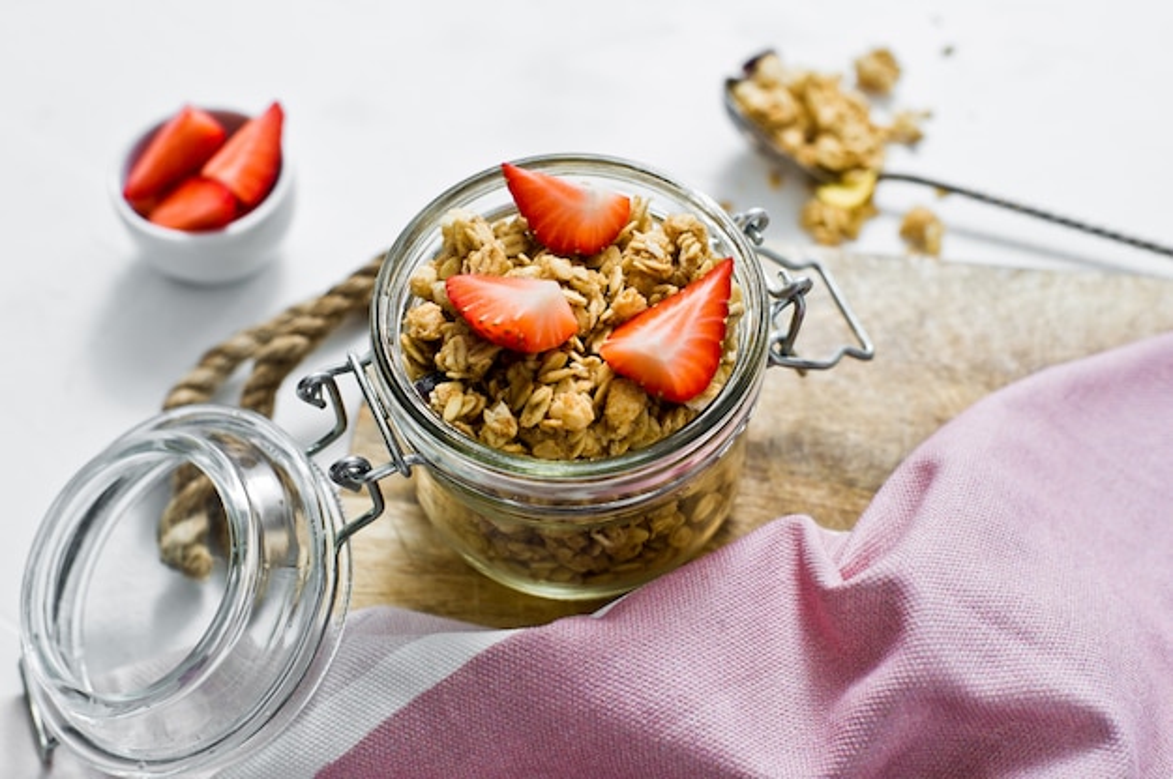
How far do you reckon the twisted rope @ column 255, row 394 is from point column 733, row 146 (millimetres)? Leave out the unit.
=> 176
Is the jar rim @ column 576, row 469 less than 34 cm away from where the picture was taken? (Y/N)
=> N
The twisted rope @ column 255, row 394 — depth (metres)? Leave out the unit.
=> 0.582
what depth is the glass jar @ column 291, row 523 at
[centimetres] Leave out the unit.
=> 51.7
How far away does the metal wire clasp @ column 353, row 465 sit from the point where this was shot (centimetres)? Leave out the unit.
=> 50.2
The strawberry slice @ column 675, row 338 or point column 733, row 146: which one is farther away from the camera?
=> point column 733, row 146
